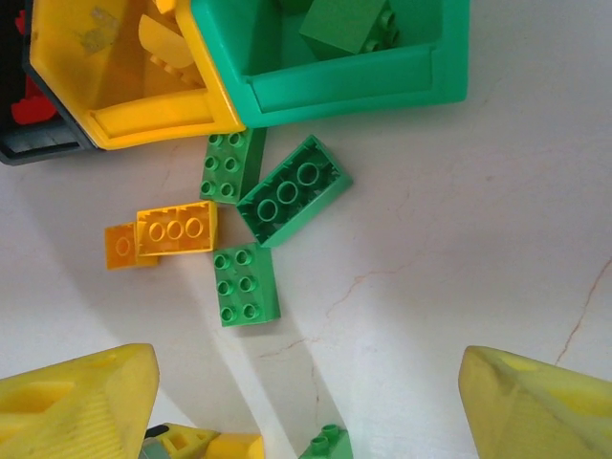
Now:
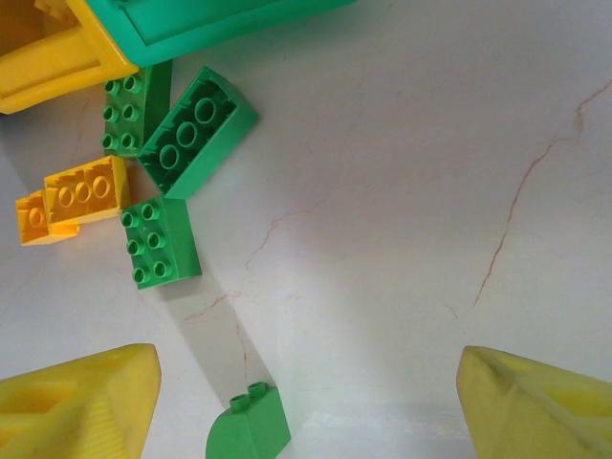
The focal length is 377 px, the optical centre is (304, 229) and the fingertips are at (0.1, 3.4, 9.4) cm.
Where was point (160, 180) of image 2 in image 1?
[255, 229]
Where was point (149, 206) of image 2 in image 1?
[243, 251]
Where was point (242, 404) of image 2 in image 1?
[322, 447]
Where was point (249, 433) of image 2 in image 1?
out of view
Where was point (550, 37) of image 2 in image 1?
out of view
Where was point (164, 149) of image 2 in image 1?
[263, 202]
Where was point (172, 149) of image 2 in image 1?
[271, 203]
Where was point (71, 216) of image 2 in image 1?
[160, 250]
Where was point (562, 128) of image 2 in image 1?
out of view
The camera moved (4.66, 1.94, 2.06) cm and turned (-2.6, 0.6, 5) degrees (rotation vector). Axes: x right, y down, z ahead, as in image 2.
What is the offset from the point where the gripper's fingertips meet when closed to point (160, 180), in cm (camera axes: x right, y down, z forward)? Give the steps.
In image 1: (255, 229)
Lens distortion: small
Corrected for the turn = (255, 229) rotated by (2.6, -0.6, -5) degrees = (250, 216)
Disparity in x = 250 - 160 = 90 px
Pixels from centre = 250 - 304 = -54 px
Depth = (focal length * move right - pixels from centre * move ahead) / disparity = (377 * 4.66 - (-54) * 2.06) / 90 = (1756.82 - (-111.24)) / 90 = 1868.06 / 90 = 20.8 cm
Right of the camera = (x - centre x) * depth / focal length = (160 - 304) * 20.8 / 377 = -7.9 cm
Down from the camera = (y - centre y) * depth / focal length = (180 - 229) * 20.8 / 377 = -2.7 cm
From the fingertips = (right, down, depth) - fingertips = (-7.9, -2.7, 20.8) - (0.1, 3.4, 9.4) = (-8.0, -6.1, 11.4) cm
Is that point where the fingertips would close? no
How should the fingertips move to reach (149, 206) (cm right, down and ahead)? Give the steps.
In image 1: (243, 251)
Lens distortion: small
Corrected for the turn = (243, 251) rotated by (2.6, -0.6, -5) degrees = (240, 239)
Disparity in x = 240 - 149 = 91 px
Pixels from centre = 240 - 304 = -64 px
Depth = (focal length * move right - pixels from centre * move ahead) / disparity = (377 * 4.66 - (-64) * 2.06) / 91 = (1756.82 - (-131.84)) / 91 = 1888.66 / 91 = 20.8 cm
Right of the camera = (x - centre x) * depth / focal length = (149 - 304) * 20.8 / 377 = -8.6 cm
Down from the camera = (y - centre y) * depth / focal length = (206 - 229) * 20.8 / 377 = -1.3 cm
From the fingertips = (right, down, depth) - fingertips = (-8.6, -1.3, 20.8) - (0.1, 3.4, 9.4) = (-8.7, -4.7, 11.4) cm
Is that point where the fingertips would close? no
